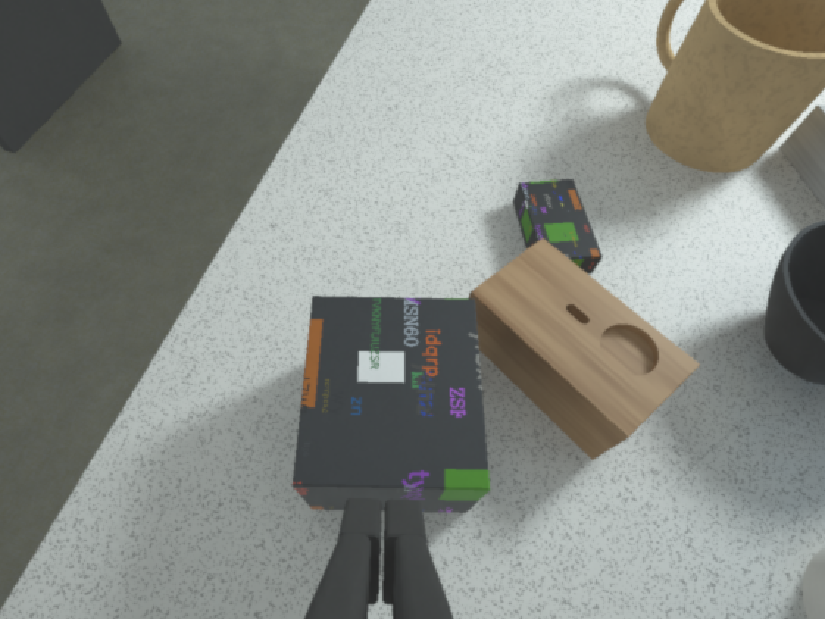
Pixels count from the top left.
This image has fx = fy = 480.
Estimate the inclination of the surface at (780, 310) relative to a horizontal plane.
67°.

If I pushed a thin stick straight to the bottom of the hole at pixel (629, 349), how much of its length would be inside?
0.5 centimetres.

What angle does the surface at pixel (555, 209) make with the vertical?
90°.

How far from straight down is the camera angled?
31°.

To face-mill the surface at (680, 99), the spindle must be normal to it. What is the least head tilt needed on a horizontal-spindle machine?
2°.

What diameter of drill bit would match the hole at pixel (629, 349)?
3.0 centimetres.

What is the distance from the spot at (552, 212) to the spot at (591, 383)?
13.6 centimetres.

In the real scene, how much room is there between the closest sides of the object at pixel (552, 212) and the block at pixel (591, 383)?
0.6 centimetres.

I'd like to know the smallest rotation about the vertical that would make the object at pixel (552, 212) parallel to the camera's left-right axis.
83°.

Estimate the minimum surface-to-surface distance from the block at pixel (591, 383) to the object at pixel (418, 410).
1.3 centimetres.

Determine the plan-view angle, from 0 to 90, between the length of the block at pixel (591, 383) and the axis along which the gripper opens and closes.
48°.

